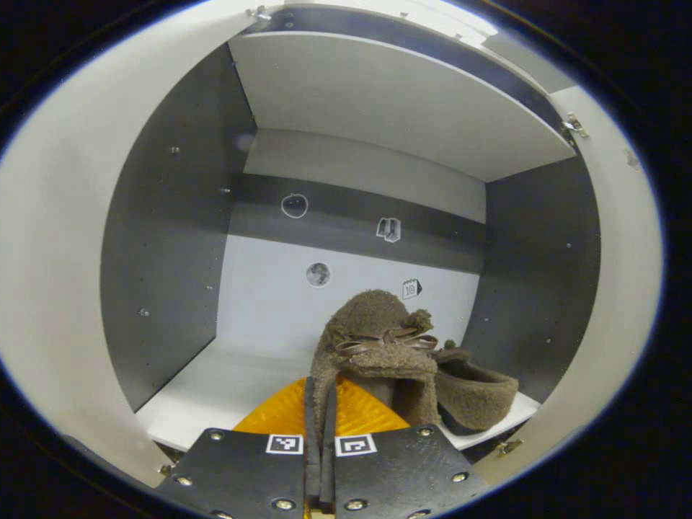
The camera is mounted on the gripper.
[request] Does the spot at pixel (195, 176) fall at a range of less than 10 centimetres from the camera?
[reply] nope
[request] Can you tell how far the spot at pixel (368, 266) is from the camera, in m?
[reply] about 0.395 metres
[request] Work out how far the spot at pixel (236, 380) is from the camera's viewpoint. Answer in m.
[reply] about 0.242 metres
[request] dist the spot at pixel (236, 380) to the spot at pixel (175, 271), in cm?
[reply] about 18.1 centimetres
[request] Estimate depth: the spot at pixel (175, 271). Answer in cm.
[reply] about 20.1 centimetres
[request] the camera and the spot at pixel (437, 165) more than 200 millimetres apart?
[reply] yep
